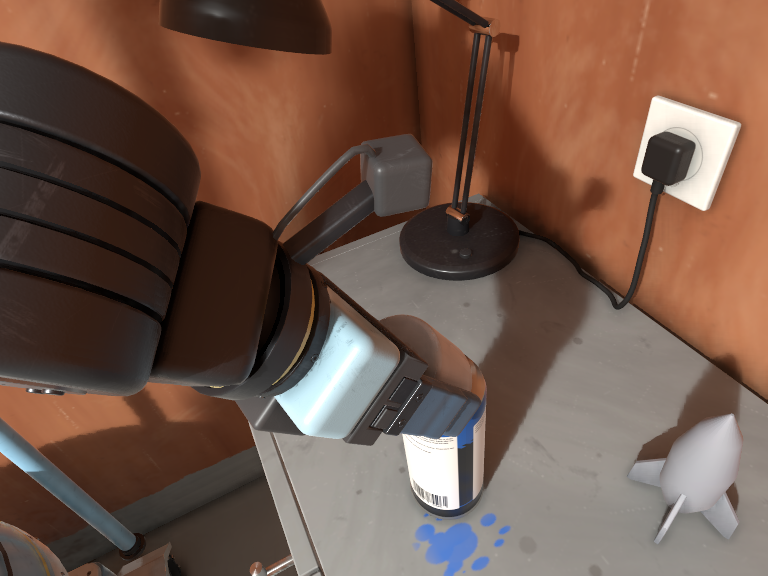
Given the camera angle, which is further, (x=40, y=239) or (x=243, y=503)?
(x=243, y=503)

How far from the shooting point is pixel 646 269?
0.549 meters

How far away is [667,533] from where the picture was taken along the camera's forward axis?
0.388 m

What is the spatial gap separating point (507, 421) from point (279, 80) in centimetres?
60.6

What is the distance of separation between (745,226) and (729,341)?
0.126 m

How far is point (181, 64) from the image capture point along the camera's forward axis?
0.688m

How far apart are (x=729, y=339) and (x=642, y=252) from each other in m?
0.119

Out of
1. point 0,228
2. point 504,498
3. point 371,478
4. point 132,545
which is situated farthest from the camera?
point 132,545

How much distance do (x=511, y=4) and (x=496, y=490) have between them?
544mm

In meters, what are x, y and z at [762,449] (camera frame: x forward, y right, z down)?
(0.429, 0.334, 0.143)

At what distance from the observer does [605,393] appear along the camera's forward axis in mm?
489

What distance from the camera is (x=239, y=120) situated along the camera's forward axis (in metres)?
0.766

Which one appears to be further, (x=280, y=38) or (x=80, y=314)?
(x=280, y=38)

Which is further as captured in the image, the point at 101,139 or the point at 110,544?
the point at 110,544

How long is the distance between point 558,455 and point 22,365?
17.24 inches

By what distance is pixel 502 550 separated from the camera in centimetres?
39.3

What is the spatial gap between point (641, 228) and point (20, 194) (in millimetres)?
560

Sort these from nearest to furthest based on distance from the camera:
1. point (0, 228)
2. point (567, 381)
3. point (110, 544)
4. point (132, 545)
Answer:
point (0, 228) < point (567, 381) < point (132, 545) < point (110, 544)

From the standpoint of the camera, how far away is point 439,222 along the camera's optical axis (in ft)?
2.325

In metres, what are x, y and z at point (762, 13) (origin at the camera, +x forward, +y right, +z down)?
(0.356, 0.277, -0.201)

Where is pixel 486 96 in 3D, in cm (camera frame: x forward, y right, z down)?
(69.7, 14.7, -27.4)

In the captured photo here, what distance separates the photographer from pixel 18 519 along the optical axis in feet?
3.358

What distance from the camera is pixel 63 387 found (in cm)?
12.8
